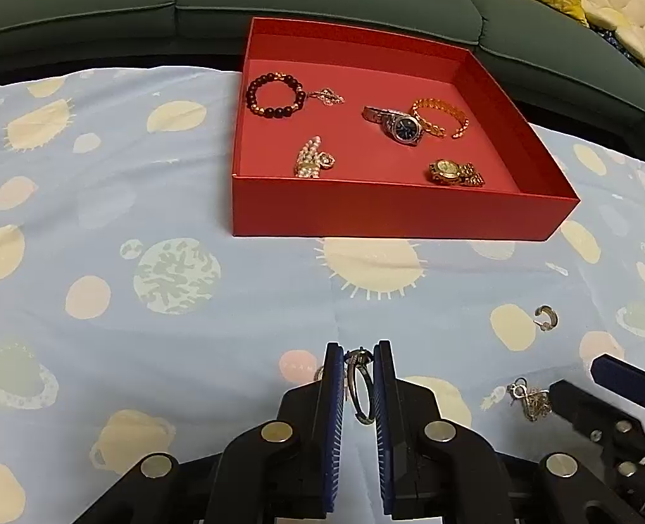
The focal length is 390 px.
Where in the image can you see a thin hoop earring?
(361, 392)

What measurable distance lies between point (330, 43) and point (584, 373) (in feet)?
1.23

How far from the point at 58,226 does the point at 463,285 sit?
0.27 meters

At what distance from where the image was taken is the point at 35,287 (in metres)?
0.19

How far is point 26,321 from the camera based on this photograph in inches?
6.95

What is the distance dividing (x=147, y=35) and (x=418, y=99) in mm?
715

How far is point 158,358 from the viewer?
183 millimetres

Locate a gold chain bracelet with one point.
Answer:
(440,118)

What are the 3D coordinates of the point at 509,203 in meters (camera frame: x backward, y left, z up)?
(-0.233, -0.121, 0.038)

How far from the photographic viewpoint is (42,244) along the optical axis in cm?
20.6

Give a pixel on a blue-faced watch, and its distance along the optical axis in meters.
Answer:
(399, 126), 0.312 meters

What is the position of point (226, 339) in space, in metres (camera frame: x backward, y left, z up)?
(-0.196, 0.050, -0.040)

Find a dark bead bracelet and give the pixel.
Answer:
[275,95]

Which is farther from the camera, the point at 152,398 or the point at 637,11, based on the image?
the point at 637,11

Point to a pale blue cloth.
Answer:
(42,246)

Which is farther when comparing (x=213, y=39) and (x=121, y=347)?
(x=213, y=39)

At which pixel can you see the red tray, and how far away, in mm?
[397, 219], 236 mm

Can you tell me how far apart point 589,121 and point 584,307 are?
1075 mm

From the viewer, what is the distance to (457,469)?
0.06 meters

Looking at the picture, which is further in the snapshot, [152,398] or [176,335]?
[176,335]

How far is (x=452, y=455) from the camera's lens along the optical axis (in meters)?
0.07

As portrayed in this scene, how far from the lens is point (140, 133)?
0.28m

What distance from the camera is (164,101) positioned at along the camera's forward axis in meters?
0.30
